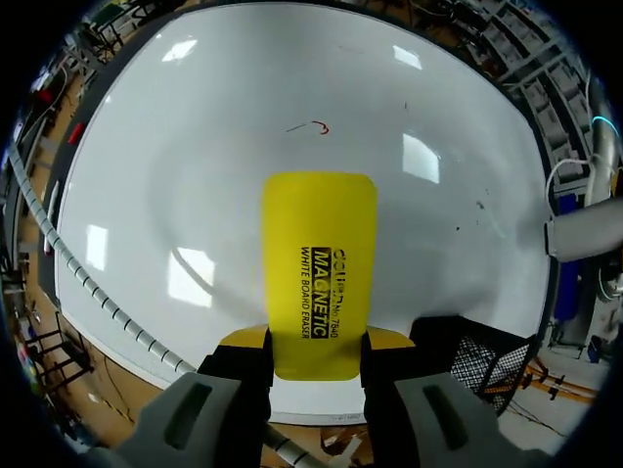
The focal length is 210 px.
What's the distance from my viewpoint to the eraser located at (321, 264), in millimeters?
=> 82 millimeters.
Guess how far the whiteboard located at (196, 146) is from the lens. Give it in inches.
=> 6.0 inches.
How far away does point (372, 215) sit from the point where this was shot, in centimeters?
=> 8.2 centimeters.
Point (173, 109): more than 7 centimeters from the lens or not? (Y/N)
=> Y.
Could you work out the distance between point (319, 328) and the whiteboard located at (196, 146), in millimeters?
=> 175 millimeters.
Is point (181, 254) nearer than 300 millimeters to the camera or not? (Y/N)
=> Y.
